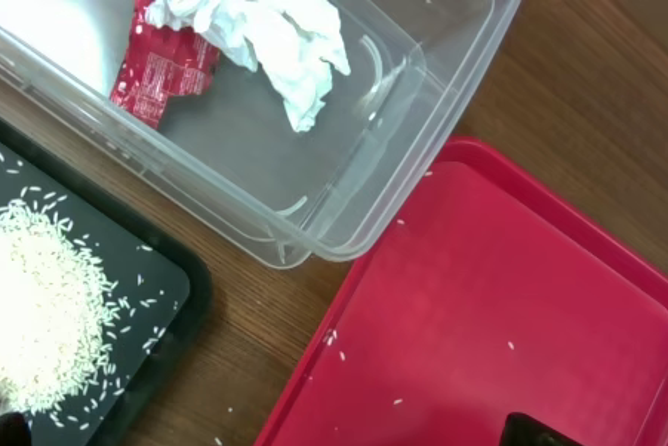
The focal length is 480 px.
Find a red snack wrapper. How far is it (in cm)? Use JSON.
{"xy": [171, 58], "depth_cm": 28.4}
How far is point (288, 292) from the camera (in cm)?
32.4
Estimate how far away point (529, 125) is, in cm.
36.6
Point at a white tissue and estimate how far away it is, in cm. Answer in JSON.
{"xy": [279, 34], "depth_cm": 29.1}
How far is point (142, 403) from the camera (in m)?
0.296
